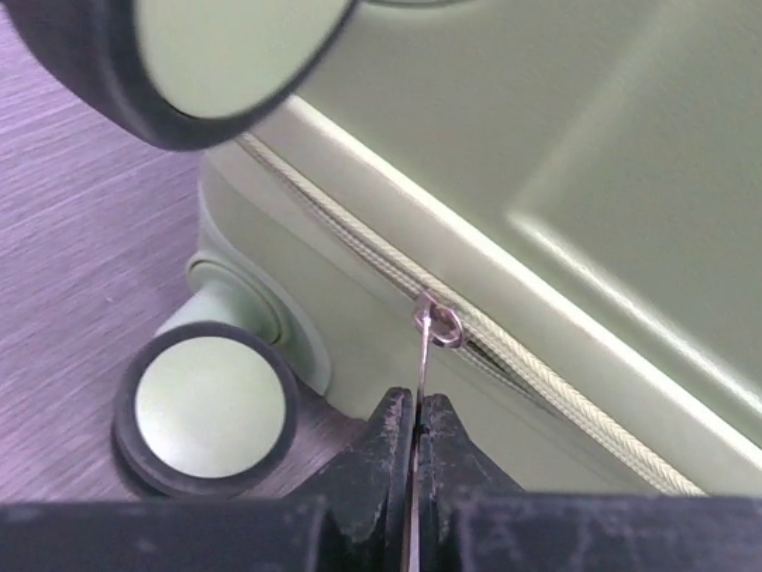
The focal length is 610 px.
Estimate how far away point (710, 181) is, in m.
0.097
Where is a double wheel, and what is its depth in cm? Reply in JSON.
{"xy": [204, 417], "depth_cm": 18.5}
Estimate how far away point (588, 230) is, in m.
0.114
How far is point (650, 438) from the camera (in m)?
0.134
